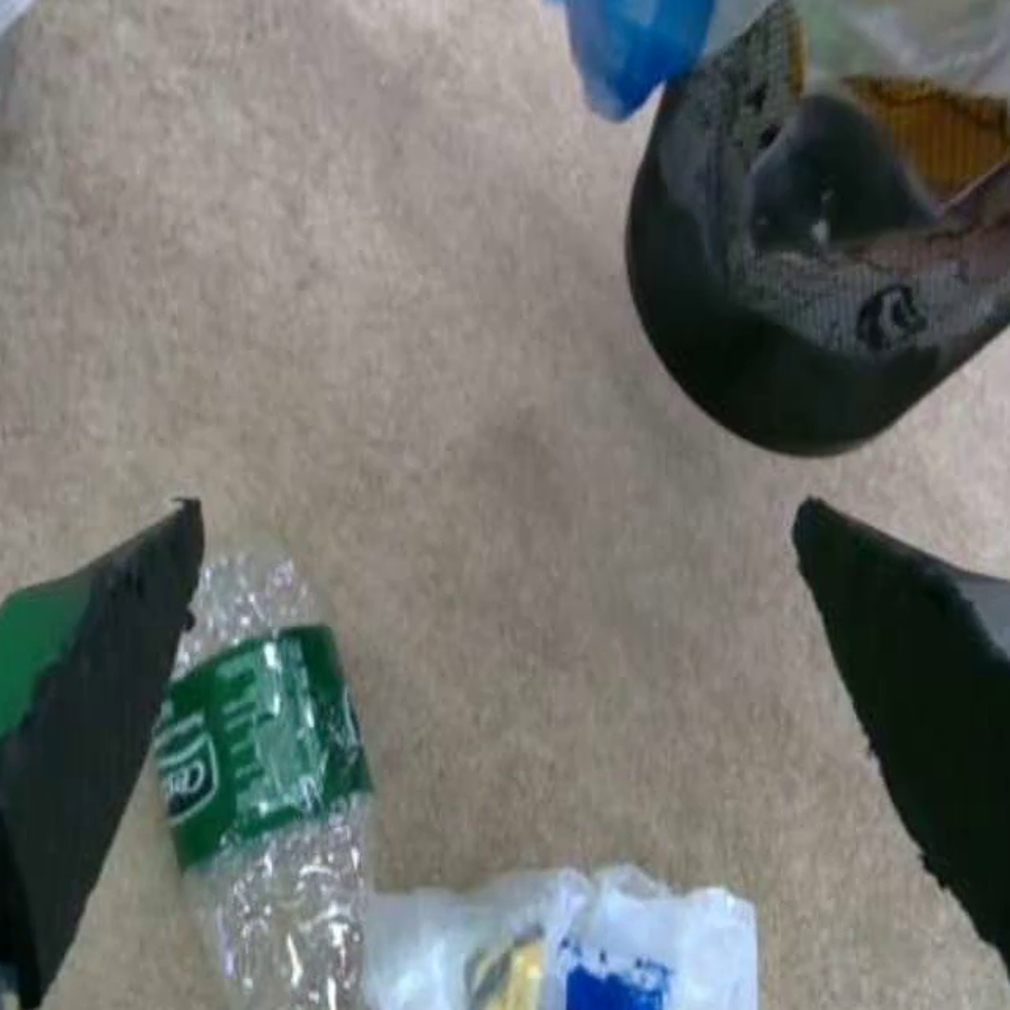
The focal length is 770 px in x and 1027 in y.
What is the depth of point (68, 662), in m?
0.086
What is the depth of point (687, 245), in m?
0.377
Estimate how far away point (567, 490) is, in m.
0.448
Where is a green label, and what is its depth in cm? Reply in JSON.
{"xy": [255, 737], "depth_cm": 28.5}
